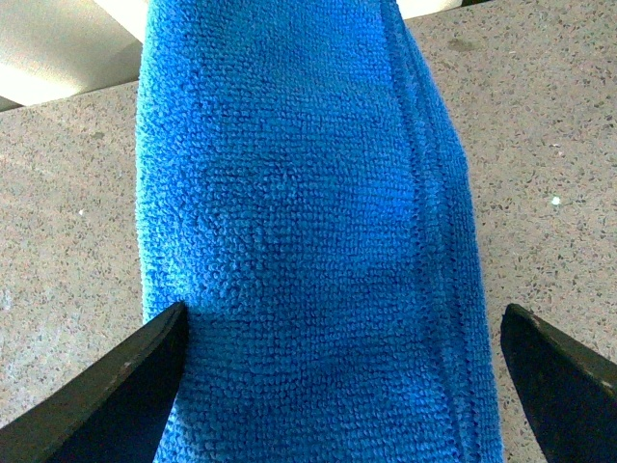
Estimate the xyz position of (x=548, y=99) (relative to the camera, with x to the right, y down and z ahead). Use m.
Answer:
(0.149, -0.085, 0.237)

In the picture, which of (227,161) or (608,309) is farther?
(608,309)

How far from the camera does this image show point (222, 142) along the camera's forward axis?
0.099m

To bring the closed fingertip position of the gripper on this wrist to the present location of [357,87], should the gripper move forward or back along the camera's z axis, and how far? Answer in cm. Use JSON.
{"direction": "forward", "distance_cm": 2.2}

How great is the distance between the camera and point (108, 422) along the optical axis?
0.217 feet

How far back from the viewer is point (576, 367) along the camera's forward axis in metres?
0.075

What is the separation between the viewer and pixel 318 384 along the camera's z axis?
94 millimetres

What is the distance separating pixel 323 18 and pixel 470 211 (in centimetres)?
8.2

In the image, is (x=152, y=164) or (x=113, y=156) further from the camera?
(x=113, y=156)

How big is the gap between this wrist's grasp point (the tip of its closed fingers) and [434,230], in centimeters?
3.8

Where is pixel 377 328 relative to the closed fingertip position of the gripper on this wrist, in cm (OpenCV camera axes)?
(1.0, 0.3, 0.1)

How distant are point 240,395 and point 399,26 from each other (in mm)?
135

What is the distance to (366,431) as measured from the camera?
9.3 cm

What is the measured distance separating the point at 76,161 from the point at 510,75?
33.9 cm

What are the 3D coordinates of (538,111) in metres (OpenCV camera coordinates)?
(0.143, -0.078, 0.237)

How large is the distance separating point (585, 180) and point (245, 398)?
0.770ft

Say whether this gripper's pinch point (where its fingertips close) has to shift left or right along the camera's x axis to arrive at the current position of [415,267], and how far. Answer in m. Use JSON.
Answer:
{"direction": "right", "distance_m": 0.022}

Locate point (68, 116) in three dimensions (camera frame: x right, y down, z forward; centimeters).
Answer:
(-21.0, -10.6, 33.5)

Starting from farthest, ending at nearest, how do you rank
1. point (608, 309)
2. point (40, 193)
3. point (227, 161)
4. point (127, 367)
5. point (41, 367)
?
1. point (40, 193)
2. point (41, 367)
3. point (608, 309)
4. point (227, 161)
5. point (127, 367)

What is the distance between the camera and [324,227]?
0.102m

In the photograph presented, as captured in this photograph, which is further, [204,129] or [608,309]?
[608,309]

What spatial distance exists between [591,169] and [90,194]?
359 mm

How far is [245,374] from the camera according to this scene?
9.0cm

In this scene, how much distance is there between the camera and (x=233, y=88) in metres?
0.104

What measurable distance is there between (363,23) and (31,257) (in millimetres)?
329

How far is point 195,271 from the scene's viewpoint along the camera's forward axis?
95 millimetres

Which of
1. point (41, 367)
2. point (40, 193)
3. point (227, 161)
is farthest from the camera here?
point (40, 193)
